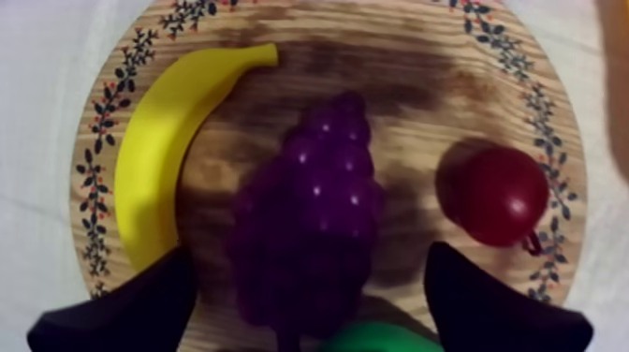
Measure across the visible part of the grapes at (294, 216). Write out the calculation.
True size: about 6.1 cm
Opposite edges: (234, 206), (376, 231)
Size in pixels = sqrt((376 - 234)^2 + (231 - 206)^2) = 144 px
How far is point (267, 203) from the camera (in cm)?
14.5
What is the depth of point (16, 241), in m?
0.197
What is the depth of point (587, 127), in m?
0.180
